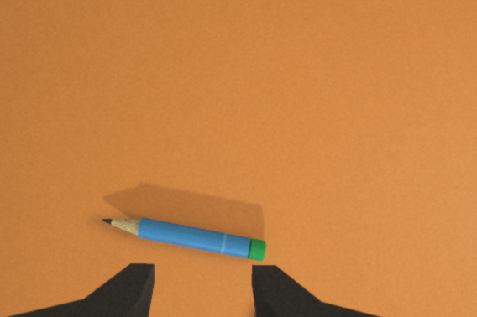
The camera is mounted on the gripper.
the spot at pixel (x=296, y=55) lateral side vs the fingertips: right
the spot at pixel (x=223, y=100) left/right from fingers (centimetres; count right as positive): 1
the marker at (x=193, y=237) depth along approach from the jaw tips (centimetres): 10
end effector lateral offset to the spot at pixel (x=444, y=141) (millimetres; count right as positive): 138
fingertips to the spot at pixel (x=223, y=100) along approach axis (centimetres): 14
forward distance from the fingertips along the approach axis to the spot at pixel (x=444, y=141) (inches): 5
